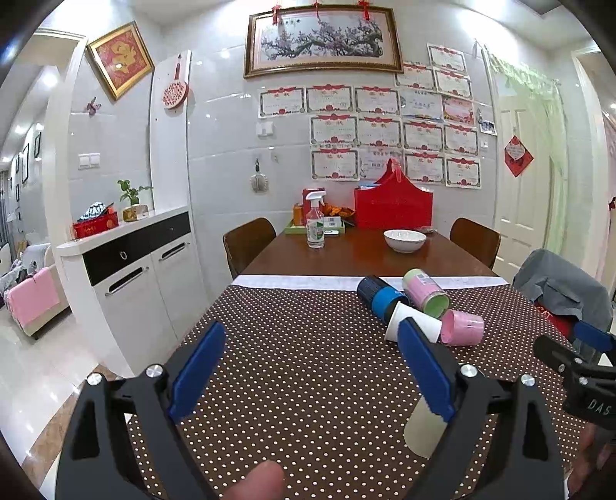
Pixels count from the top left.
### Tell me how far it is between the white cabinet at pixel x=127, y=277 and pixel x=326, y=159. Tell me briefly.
They're about 126.9 centimeters apart.

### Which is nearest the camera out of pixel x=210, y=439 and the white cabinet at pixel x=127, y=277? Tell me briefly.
Pixel x=210, y=439, I think.

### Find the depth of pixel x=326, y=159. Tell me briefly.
130.7 centimeters, roughly.

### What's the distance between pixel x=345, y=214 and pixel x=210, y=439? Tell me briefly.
I get 118.4 centimeters.

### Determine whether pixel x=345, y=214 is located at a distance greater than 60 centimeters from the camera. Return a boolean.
true

